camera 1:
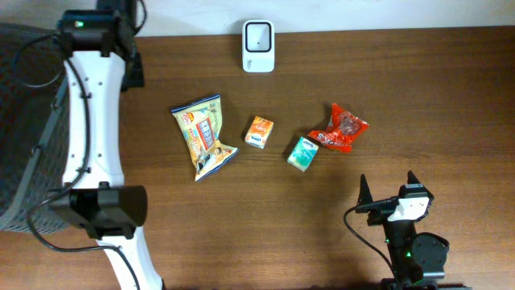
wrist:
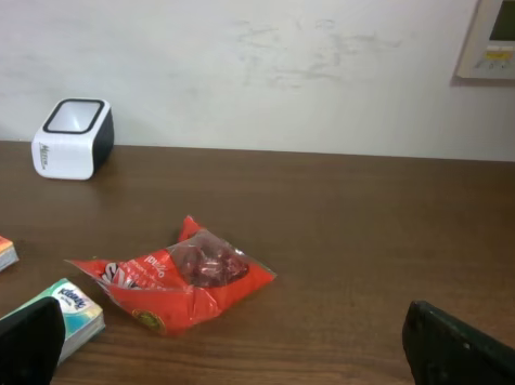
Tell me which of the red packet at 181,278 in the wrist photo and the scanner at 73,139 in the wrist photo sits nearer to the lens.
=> red packet
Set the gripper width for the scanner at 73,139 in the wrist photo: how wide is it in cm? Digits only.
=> 13
